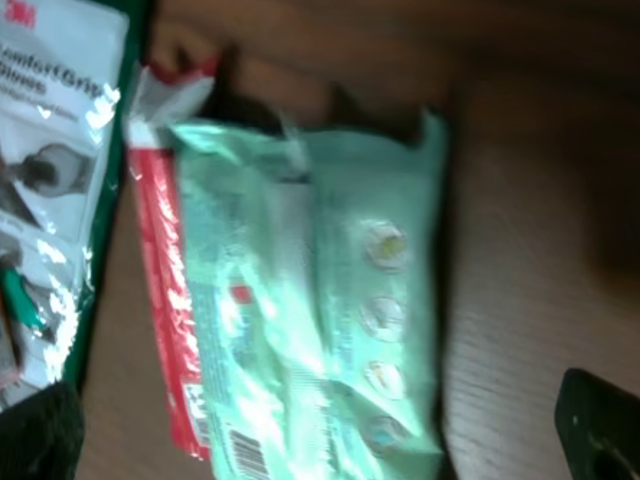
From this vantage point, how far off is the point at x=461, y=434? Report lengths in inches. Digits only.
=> 5.5
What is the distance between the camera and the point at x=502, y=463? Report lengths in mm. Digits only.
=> 138
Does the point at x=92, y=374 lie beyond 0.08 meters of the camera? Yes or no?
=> Yes.
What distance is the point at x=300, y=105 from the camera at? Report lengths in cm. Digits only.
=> 14.2
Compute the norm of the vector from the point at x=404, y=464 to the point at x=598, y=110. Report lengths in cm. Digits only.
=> 10.6
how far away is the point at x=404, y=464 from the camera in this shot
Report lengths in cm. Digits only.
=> 13.2
